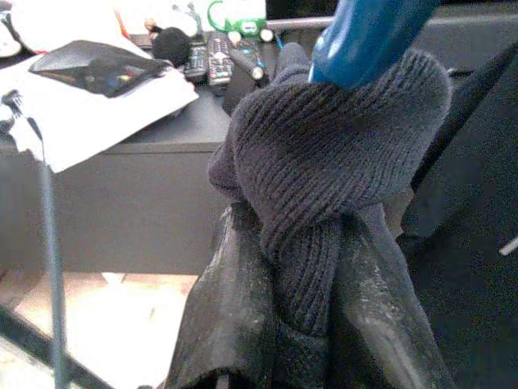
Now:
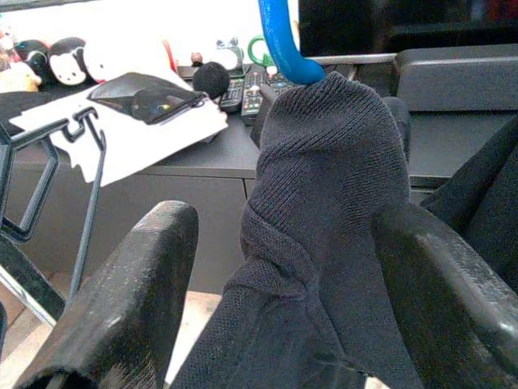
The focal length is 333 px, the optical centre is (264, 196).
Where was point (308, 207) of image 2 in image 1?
moved
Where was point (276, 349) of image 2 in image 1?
hidden
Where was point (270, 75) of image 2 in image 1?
[234, 41]
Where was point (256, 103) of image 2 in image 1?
[224, 72]
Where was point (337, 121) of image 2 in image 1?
moved
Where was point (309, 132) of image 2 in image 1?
moved
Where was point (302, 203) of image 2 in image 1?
moved
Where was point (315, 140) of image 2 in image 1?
moved
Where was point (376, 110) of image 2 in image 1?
moved
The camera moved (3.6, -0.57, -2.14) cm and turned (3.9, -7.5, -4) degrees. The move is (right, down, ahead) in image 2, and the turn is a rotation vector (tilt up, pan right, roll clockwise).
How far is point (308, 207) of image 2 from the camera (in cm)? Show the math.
In image 1: it moved, so can't triangulate
Depth ≈ 10.6 cm
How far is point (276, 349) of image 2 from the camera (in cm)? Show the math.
In image 1: hidden, so can't triangulate
Depth ≈ 12.2 cm
